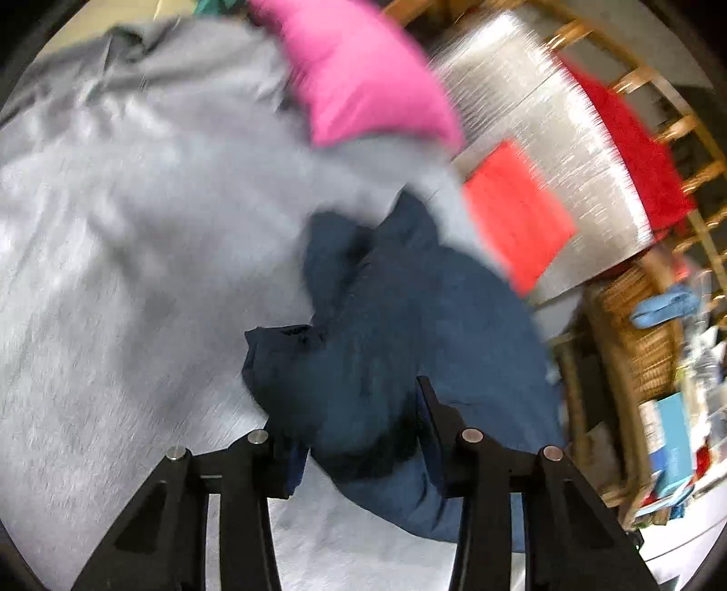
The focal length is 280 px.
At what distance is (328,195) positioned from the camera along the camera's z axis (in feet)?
0.883

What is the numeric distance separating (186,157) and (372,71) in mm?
232

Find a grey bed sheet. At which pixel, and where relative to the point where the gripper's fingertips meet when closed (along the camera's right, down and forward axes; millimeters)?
(136, 204), offset (-147, -105, -3)

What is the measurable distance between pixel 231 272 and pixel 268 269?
0.028 meters

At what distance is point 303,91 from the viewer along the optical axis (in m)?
0.263

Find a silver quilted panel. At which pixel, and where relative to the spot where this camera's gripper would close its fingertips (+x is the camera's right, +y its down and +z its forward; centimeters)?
[545,113], offset (57.5, -65.5, 42.8)

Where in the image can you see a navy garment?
[409, 317]

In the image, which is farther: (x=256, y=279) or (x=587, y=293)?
(x=587, y=293)

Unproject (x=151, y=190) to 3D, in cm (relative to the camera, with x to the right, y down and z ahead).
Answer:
(-14.6, -8.4, 13.9)

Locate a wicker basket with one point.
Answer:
(645, 327)

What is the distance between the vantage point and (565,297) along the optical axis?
929 millimetres

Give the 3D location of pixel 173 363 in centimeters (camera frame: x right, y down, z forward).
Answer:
(-10.3, 2.8, 12.5)

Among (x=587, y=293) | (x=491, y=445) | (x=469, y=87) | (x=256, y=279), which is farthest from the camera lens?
(x=587, y=293)

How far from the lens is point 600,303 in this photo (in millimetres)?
723

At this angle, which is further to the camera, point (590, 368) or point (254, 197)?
point (590, 368)

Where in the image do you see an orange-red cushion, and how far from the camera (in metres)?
[513, 214], 0.678 metres

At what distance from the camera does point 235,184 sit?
193 mm

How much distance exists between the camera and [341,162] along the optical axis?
0.321 meters

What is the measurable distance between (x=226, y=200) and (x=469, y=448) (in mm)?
213

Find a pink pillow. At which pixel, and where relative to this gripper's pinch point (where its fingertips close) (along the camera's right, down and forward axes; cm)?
(358,77), offset (-0.4, -30.4, 10.7)

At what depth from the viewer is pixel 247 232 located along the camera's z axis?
18.3cm

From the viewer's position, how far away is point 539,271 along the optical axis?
0.733 meters

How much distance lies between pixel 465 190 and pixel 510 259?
22.7 cm
